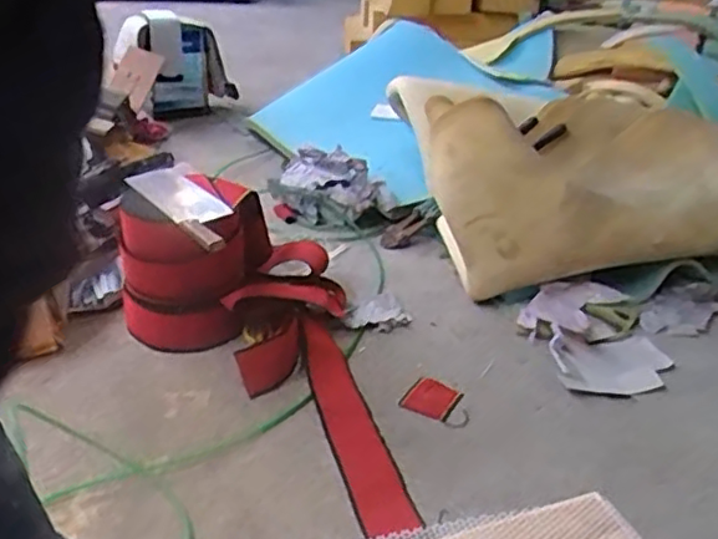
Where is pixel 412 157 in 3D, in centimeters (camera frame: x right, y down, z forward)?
(15.8, -33.1, 218.5)

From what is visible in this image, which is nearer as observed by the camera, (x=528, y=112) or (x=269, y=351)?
(x=269, y=351)

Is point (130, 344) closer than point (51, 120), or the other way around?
point (51, 120)

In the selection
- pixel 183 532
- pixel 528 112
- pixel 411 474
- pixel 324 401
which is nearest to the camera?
pixel 183 532

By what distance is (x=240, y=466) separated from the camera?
4.101 ft

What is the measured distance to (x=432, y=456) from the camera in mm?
1251

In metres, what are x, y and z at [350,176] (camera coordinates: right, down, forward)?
(-0.024, -0.255, 2.017)

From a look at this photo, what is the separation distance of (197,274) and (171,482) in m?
0.478

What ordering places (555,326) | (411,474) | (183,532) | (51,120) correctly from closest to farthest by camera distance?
(51,120) → (183,532) → (411,474) → (555,326)

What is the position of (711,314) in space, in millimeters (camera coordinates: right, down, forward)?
(724, 92, 1526)

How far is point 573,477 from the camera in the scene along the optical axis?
1.171 metres

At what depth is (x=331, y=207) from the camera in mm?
1995

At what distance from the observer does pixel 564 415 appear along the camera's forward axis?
1.321 metres

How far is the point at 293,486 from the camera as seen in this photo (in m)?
1.198

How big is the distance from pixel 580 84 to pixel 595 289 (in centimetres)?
116.8

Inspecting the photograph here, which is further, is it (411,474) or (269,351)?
(269,351)

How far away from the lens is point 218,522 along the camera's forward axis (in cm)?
114.5

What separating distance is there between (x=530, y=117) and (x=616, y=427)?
1067 millimetres

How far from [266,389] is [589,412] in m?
0.588

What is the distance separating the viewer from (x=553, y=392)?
1.370 metres

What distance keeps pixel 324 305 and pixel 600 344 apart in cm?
56.1

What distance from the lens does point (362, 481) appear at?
117.7 centimetres

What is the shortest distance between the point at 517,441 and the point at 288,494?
399 mm
